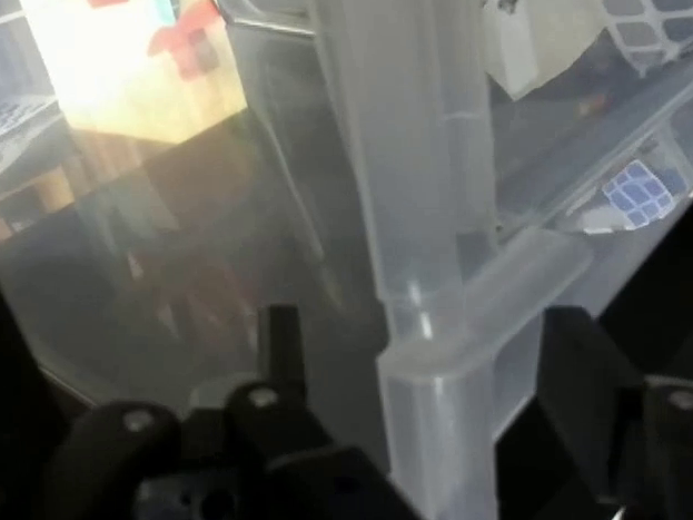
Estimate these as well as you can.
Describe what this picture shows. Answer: A close, slightly blurry view past black gripper parts shows a translucent plastic frame or container edge, a grey reflective surface, a bright yellowish item with red markings at the top left, and a small blue-gridded item at the right.
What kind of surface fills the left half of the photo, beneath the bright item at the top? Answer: A dull, grey, slightly reflective surface
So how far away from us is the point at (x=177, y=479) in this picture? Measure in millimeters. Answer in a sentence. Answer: The distance from the camera to the point at (x=177, y=479) comes out to 111 millimetres.
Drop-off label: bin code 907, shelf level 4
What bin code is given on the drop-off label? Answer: The bin code is 907.
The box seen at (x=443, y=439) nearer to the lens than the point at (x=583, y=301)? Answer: yes
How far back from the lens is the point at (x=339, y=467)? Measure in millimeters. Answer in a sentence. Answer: The estimated depth of the point at (x=339, y=467) from the camera is 100 millimetres.
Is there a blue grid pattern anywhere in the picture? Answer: Yes, on the right side
